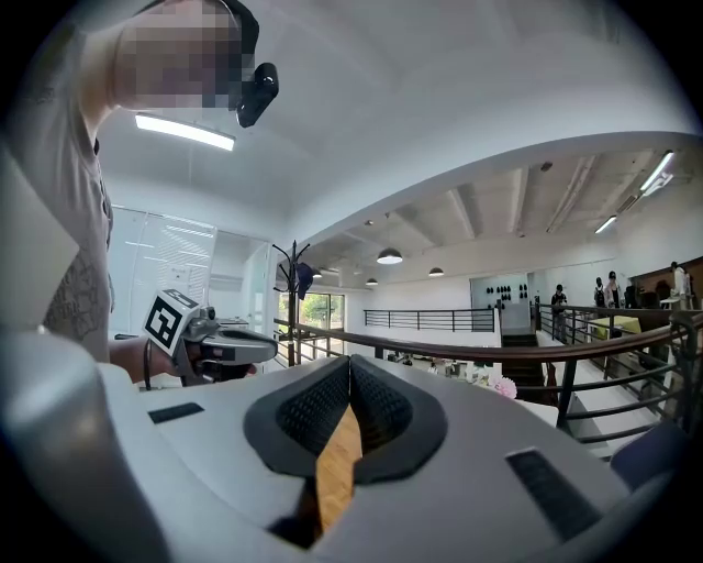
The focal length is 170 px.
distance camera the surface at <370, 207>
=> 57.3 in
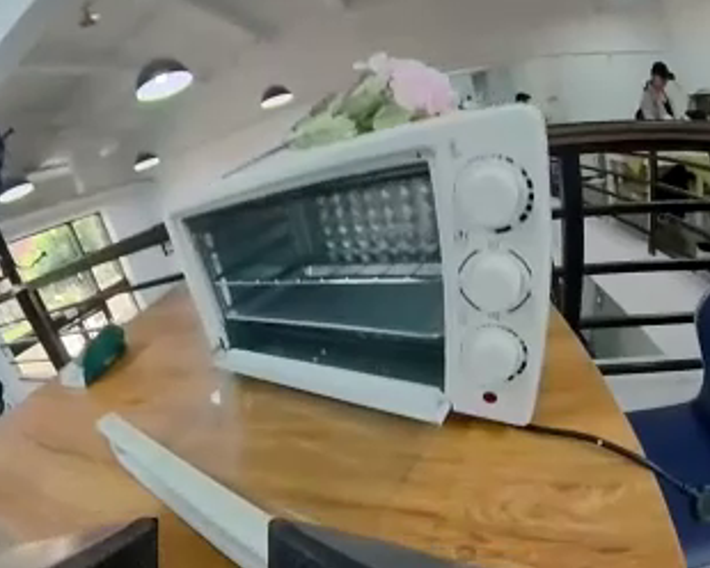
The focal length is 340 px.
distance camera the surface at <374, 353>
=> 16.6 in
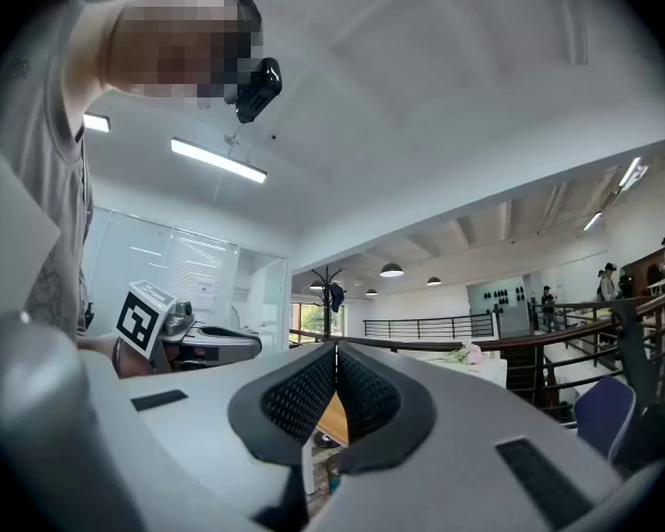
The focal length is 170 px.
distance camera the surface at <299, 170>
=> 107.0 in
